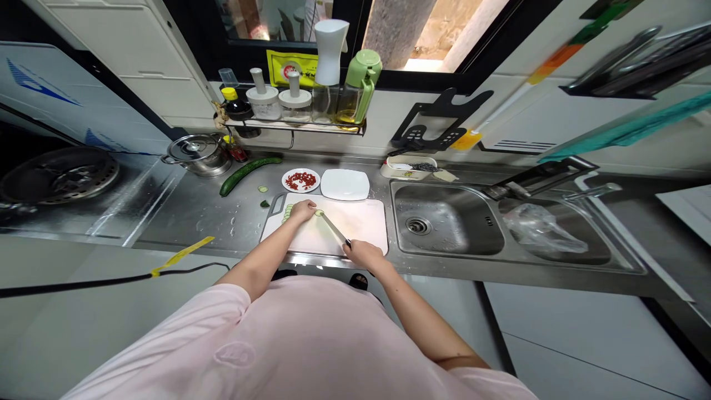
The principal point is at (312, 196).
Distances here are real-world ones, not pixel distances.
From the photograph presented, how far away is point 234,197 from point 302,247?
0.351 meters

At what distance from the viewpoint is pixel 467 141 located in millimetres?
551

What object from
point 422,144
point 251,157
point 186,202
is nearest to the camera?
point 422,144

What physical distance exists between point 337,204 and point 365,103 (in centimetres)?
39.1

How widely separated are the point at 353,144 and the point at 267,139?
337mm

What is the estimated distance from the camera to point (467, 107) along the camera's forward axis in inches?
17.64

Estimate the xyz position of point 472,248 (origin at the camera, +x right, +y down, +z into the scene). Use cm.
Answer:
(62.9, 27.0, 69.4)

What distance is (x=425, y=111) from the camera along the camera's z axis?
0.475 meters

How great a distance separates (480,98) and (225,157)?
0.795 metres

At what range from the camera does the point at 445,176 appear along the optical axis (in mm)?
705

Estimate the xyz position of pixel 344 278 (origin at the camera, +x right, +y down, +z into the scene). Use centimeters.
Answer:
(22.4, 76.3, 123.7)

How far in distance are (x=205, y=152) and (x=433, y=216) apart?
101.7cm

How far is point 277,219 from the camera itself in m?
0.591

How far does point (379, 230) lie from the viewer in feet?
1.879

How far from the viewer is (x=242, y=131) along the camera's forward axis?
1.700 feet

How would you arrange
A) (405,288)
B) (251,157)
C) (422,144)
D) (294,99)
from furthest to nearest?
1. (251,157)
2. (422,144)
3. (294,99)
4. (405,288)

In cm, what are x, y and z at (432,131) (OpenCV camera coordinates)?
(37.9, -27.5, 55.8)

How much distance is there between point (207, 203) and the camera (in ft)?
2.104

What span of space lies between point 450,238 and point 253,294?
2.799 feet

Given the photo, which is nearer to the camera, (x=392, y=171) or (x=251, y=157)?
(x=392, y=171)

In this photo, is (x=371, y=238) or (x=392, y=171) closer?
(x=371, y=238)

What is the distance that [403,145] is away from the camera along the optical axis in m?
0.564

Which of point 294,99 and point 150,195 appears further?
point 150,195
